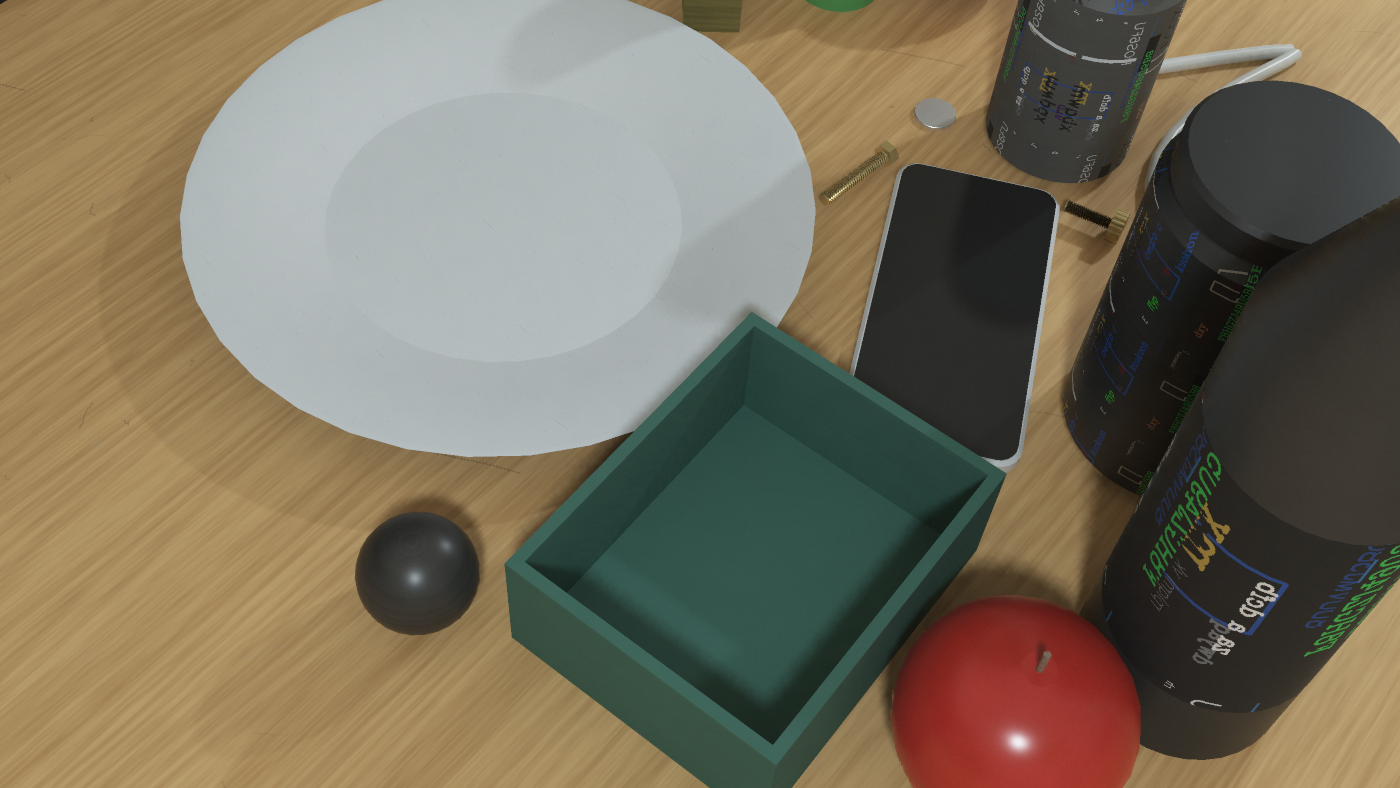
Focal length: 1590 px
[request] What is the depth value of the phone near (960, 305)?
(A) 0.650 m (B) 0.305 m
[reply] A
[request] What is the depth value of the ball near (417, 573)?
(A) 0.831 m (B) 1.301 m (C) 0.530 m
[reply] C
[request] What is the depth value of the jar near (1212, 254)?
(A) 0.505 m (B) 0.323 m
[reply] A
